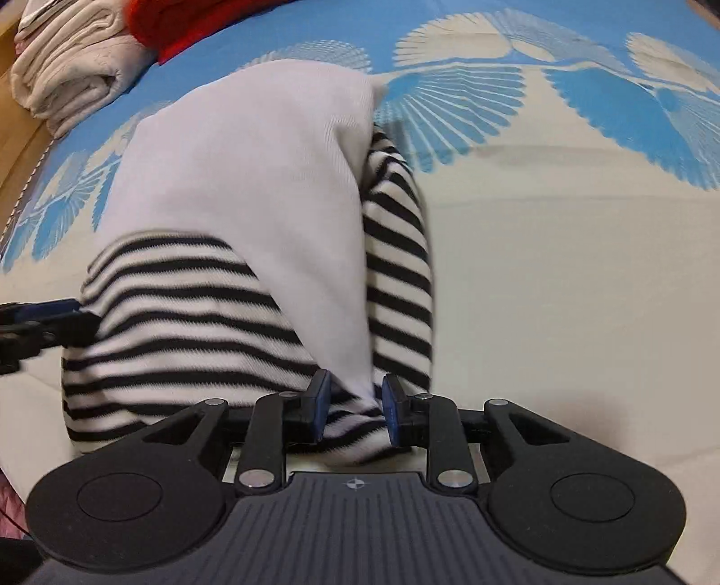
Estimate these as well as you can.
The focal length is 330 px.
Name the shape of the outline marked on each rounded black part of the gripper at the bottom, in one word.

Oval

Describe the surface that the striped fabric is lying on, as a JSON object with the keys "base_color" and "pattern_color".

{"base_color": "cream", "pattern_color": "blue"}

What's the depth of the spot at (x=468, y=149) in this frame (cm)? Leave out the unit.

22.6

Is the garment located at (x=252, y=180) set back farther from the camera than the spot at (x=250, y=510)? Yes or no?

yes

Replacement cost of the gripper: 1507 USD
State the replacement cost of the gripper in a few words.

1507 USD

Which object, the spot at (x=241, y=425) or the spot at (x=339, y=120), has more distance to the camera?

spot at (x=339, y=120)

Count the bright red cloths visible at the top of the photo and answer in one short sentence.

There is one bright red cloth.

